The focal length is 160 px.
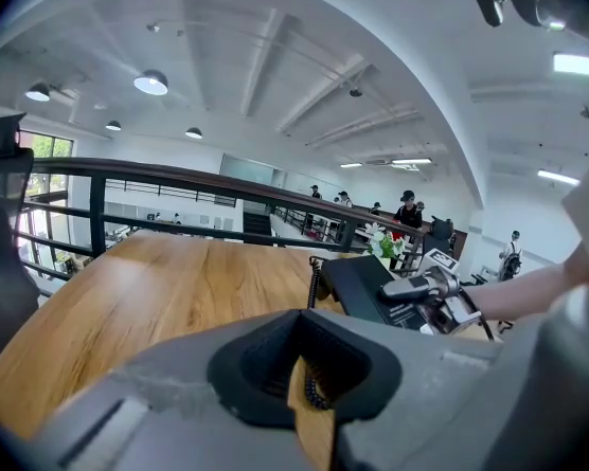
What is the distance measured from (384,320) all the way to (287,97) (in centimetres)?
463.5

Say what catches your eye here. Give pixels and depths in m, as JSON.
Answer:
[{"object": "telephone", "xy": [367, 283], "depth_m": 0.261}]

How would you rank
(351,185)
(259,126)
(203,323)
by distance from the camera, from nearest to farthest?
1. (203,323)
2. (259,126)
3. (351,185)

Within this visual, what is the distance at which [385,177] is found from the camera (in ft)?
15.598

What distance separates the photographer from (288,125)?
4.163 meters

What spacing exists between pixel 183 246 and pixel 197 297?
25.6cm

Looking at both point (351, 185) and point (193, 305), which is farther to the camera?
point (351, 185)

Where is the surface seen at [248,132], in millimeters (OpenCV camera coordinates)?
(-1459, -3251, 4392)

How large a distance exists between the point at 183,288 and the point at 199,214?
14.789ft

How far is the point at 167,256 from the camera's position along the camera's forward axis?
0.356m

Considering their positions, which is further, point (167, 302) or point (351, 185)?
point (351, 185)

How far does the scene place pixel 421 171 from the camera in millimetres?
3853

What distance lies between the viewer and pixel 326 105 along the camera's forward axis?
119.32 inches

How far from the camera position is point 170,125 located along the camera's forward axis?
11.318ft

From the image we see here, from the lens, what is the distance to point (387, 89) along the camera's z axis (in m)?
1.973

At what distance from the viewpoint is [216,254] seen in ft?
1.490

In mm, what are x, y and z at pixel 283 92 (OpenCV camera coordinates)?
(-258, -3427, 3018)

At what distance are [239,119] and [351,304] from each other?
5685mm
